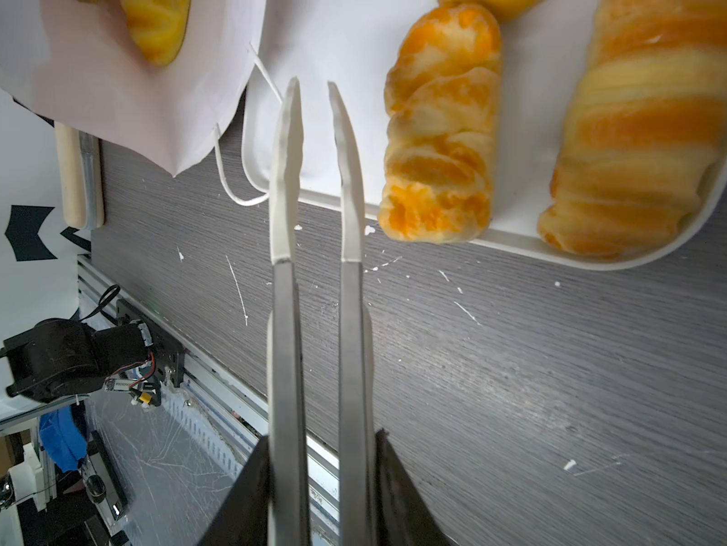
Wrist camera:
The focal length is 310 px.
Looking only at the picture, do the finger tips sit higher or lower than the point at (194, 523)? The finger tips are higher in the picture.
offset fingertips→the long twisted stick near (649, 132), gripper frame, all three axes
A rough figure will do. About 13 centimeters to the right, 8 centimeters up and 7 centimeters forward.
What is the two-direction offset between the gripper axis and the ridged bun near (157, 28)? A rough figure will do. The in-plane displacement from the gripper axis to the ridged bun near (157, 28) amounts to 15 centimeters to the left and 15 centimeters up.
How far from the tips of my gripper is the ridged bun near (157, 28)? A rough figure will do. The gap is 37 centimeters.
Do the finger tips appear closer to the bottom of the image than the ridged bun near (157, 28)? Yes.
